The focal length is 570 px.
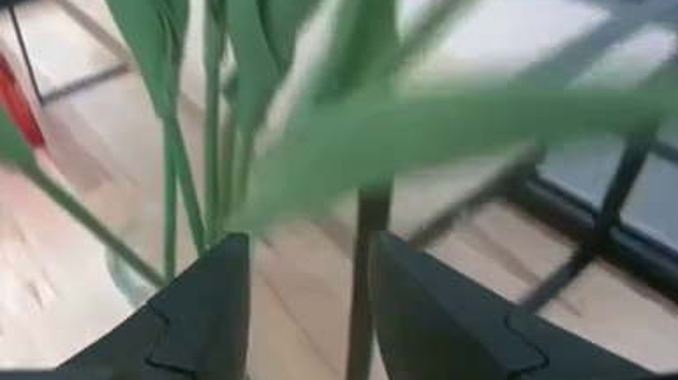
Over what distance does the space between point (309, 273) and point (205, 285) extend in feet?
0.901

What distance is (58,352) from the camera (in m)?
0.301

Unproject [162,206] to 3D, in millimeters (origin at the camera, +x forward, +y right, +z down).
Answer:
(388, -123, 12)

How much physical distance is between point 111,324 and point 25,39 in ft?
1.314

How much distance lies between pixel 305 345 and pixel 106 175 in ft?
0.674

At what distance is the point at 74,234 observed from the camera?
364 mm

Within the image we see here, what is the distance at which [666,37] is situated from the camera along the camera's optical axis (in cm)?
26.8

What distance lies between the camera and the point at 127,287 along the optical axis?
0.335 meters

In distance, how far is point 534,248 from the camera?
1.230 feet

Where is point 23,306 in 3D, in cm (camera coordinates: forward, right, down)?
(32.0, -18.7, 7.0)

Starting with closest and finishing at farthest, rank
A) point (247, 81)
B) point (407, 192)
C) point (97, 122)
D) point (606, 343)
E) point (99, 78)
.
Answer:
point (247, 81) < point (407, 192) < point (606, 343) < point (97, 122) < point (99, 78)

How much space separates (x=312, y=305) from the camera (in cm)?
33.4

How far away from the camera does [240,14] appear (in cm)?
14.0

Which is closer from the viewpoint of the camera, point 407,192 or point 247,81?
point 247,81

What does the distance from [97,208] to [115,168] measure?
0.044 m

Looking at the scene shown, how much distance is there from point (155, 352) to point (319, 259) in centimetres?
30.1

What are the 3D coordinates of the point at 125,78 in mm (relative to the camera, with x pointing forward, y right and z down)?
(508, -199, -104)

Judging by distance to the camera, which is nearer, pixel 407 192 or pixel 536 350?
pixel 536 350

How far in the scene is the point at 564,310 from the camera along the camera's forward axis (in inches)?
13.46

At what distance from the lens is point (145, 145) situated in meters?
0.436

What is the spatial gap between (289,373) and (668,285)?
218 millimetres

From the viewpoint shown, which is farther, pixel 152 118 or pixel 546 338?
pixel 152 118

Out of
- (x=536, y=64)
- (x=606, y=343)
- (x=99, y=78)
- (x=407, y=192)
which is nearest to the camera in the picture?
(x=407, y=192)
